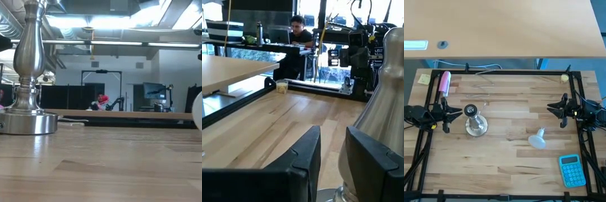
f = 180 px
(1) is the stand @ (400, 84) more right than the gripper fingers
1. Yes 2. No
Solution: 1
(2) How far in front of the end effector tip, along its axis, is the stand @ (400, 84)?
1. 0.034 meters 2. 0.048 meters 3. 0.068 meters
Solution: 1
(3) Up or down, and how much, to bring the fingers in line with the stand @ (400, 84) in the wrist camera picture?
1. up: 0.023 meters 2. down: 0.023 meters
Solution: 1
